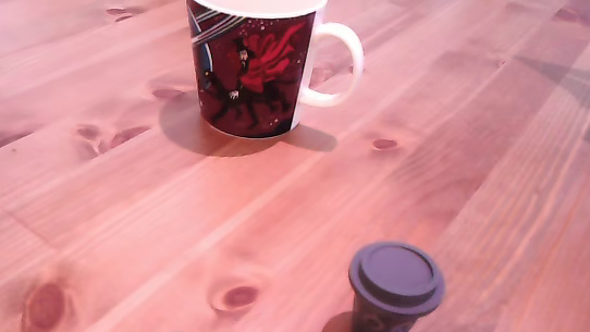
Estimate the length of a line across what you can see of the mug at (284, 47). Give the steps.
True span ≈ 9.6 cm
Edges: (194, 59), (358, 39)
Apparent span = sqrt((358 - 194)^2 + (59 - 39)^2) = 165 px
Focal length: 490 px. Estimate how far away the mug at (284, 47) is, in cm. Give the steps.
Depth = focal length * true span / apparent span = 490 * 9.6 / 165 = 28.5 cm
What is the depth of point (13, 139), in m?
0.296
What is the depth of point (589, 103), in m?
0.377
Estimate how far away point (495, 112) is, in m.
0.358
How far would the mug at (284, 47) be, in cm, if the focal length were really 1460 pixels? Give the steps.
Depth = focal length * true span / apparent span = 1460 * 9.6 / 165 = 84.9 cm
